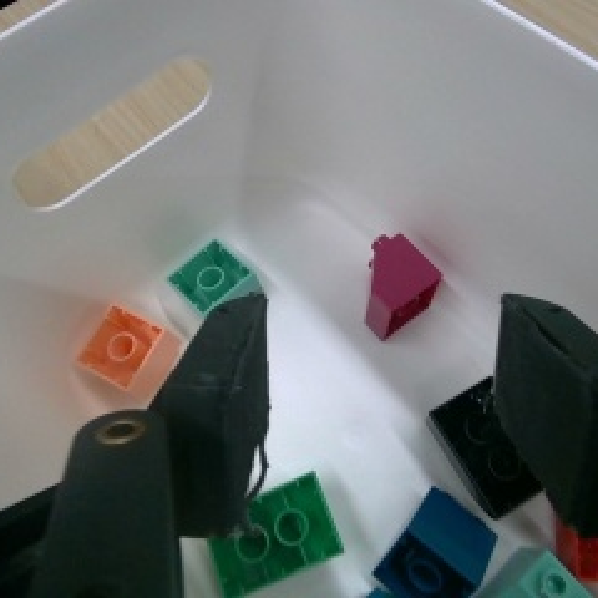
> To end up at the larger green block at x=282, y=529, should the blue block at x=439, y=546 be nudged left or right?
Left
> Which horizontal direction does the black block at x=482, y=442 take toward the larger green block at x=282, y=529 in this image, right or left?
Left
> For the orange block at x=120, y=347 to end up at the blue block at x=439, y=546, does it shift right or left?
Right
